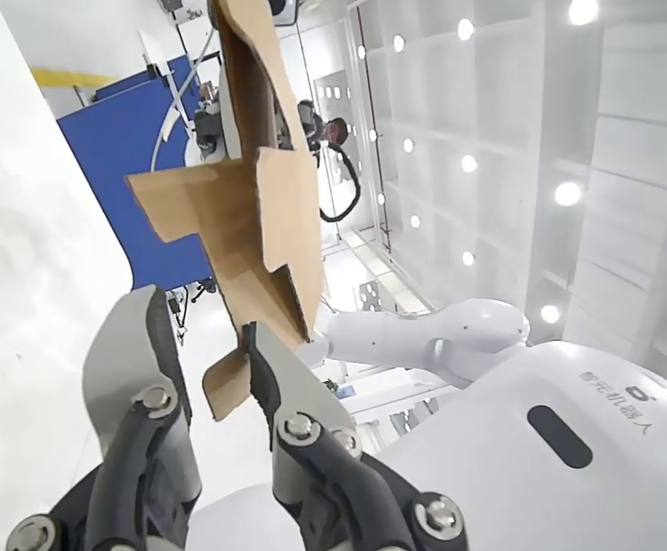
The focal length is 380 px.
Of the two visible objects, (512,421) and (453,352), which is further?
(453,352)

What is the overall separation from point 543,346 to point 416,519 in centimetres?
46.2

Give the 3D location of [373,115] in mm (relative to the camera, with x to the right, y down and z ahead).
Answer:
(666, -2758, 7157)

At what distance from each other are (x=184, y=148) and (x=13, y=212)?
792 mm

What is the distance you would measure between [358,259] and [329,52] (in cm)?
351.9

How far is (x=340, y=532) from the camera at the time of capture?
0.069 meters

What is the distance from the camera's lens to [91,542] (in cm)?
5.1

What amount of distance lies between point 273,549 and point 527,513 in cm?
24.0

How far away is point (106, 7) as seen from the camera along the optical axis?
3561 mm

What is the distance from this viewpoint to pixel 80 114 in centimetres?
97.5

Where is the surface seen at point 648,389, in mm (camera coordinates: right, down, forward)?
(292, 105, 379)

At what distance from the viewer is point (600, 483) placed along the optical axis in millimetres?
321

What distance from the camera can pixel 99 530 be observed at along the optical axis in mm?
53

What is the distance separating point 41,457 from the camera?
264mm

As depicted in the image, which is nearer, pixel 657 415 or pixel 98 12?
pixel 657 415

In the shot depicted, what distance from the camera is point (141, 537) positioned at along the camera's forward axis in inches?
2.15

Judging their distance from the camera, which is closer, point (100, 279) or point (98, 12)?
point (100, 279)

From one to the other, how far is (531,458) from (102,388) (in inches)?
15.54

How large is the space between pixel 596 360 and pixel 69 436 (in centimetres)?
54.4

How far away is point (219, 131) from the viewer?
0.253m

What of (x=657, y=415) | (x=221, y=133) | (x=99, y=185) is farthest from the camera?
(x=99, y=185)

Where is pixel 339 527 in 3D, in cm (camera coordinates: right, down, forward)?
(0.2, 5.0, 7.0)

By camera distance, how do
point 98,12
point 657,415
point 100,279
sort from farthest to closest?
1. point 98,12
2. point 100,279
3. point 657,415
